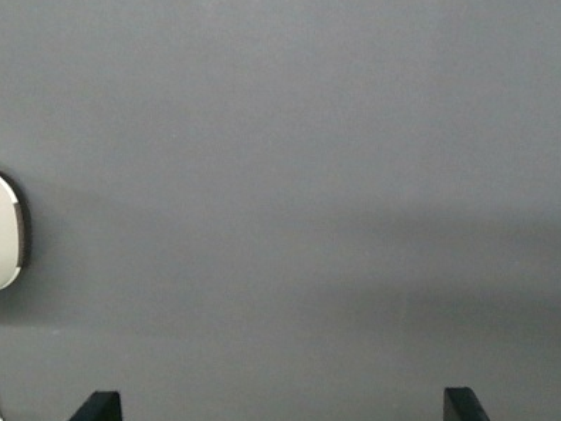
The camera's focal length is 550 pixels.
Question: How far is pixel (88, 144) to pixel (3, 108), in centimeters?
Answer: About 9.0 cm.

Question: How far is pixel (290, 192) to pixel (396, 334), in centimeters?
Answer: About 19.0 cm.

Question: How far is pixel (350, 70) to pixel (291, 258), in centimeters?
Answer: About 19.6 cm.

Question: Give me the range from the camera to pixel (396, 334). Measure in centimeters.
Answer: About 57.7 cm.

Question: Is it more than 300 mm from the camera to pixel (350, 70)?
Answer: Yes.

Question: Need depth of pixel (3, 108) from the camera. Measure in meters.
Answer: About 0.565 m.

